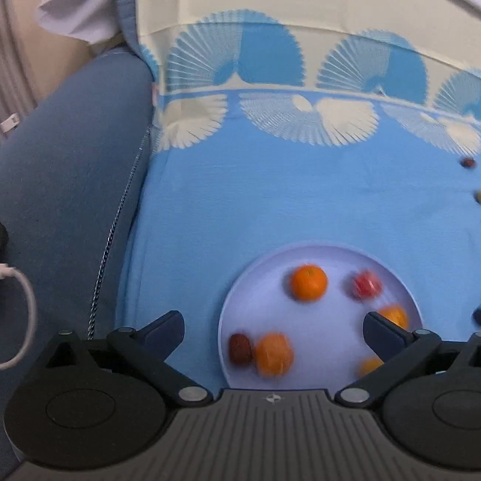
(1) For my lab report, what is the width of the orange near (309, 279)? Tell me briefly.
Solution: Something like 3.7 cm.
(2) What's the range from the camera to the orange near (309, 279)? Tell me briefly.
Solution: That's 26.4 cm.
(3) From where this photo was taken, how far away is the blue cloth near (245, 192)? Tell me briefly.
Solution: Maybe 36.6 cm.
